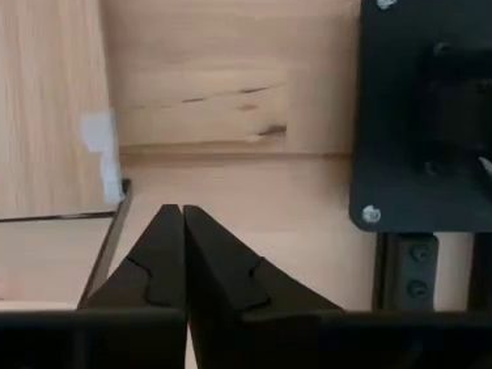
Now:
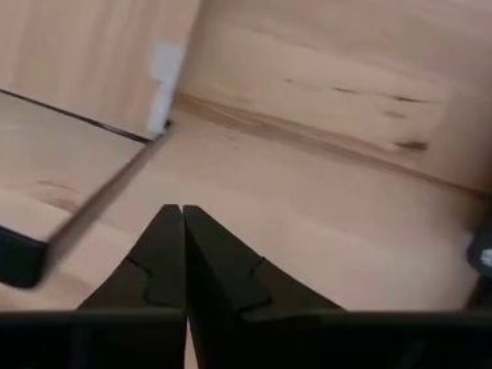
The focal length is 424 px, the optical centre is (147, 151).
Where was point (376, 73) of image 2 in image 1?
[215, 76]
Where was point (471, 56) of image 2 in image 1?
[291, 35]
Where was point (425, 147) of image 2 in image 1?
[284, 128]
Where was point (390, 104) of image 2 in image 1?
[239, 99]
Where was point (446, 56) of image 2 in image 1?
[270, 41]
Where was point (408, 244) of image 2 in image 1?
[304, 221]
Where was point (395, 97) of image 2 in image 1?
[241, 91]
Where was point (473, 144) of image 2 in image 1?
[323, 112]
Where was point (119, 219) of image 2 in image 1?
[30, 290]
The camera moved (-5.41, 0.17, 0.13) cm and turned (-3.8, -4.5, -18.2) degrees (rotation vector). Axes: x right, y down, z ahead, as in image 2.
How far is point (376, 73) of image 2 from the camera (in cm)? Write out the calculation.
Match in image 1: (215, 76)
Lens distortion: small
Corrected for the turn = (215, 76) rotated by (3.8, 4.5, 18.2) degrees = (276, 77)
Parallax in x = 276 - 376 = -100 px
Pixels from centre = 276 - 147 = 129 px
Depth = (focal length * move right - pixels from centre * move ahead) / parallax = (424 * (-5.41) - 129 * 0.13) / (-100) = (-2293.84 - 16.77) / (-100) = -2310.61 / (-100) = 23.1 cm
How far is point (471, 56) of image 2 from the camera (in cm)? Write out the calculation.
Match in image 1: (291, 35)
Lens distortion: small
Corrected for the turn = (291, 35) rotated by (3.8, 4.5, 18.2) degrees = (367, 59)
Parallax in x = 367 - 471 = -104 px
Pixels from centre = 367 - 147 = 220 px
Depth = (focal length * move right - pixels from centre * move ahead) / parallax = (424 * (-5.41) - 220 * 0.13) / (-104) = (-2293.84 - 28.6) / (-104) = -2322.44 / (-104) = 22.3 cm
